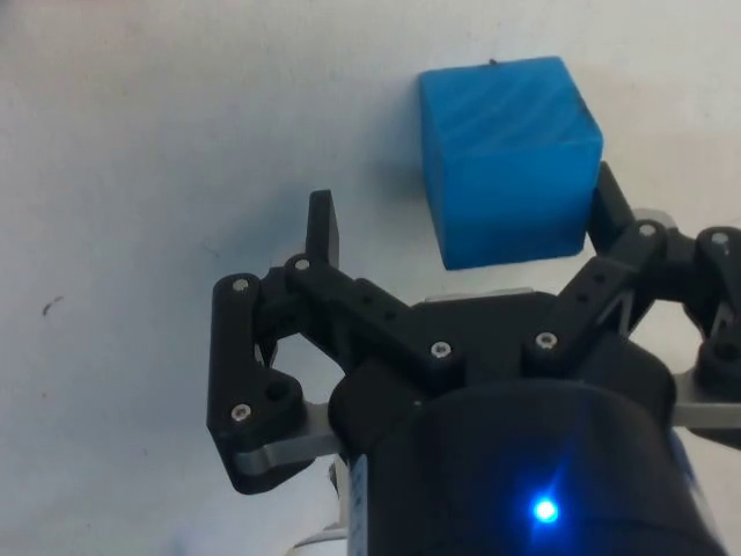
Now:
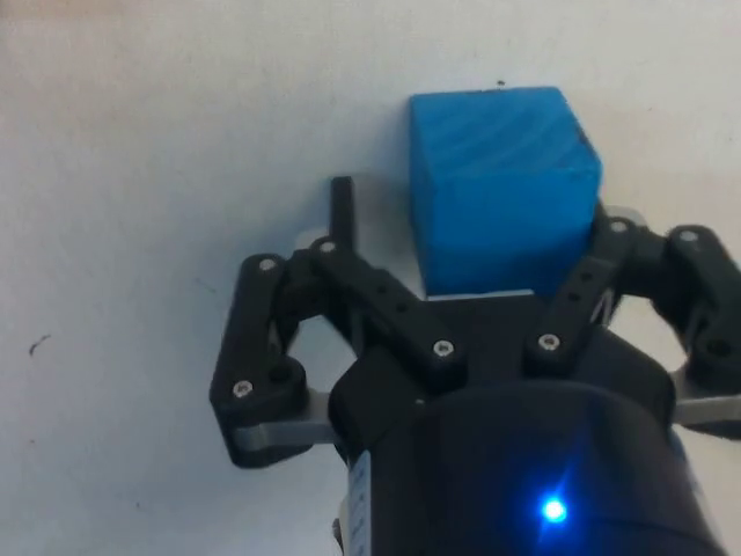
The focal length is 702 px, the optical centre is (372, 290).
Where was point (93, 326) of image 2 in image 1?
[103, 288]
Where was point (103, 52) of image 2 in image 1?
[114, 34]
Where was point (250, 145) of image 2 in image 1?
[254, 120]
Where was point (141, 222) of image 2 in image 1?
[150, 193]
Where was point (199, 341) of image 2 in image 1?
[204, 302]
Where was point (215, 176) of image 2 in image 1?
[221, 150]
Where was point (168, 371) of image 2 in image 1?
[174, 329]
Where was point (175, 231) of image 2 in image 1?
[182, 200]
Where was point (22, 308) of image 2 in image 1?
[36, 272]
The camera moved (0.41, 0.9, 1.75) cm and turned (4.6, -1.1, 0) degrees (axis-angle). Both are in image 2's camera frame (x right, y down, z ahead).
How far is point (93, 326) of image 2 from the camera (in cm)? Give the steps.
Match in image 1: (103, 288)
Lens distortion: small
Corrected for the turn = (103, 288) rotated by (-4.6, 1.1, 0) degrees = (118, 344)
Shift in x = 118 - 93 = 25 px
Pixels from centre = 118 - 372 = -254 px
Depth = (focal length * move right - pixels from centre * move ahead) / shift = (702 * 0.41 - (-254) * 1.75) / 25 = (287.82 - (-444.5)) / 25 = 732.32 / 25 = 29.3 cm
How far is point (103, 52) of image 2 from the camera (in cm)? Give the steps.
Match in image 1: (114, 34)
Lens distortion: small
Corrected for the turn = (114, 34) rotated by (-4.6, 1.1, 0) degrees = (135, 98)
Shift in y = 98 - 52 = 46 px
Pixels from centre = 98 - 290 = -192 px
Depth = (focal length * move down - pixels from centre * move ahead) / shift = (702 * 0.9 - (-192) * 1.75) / 46 = (631.8 - (-336)) / 46 = 967.8 / 46 = 21.0 cm
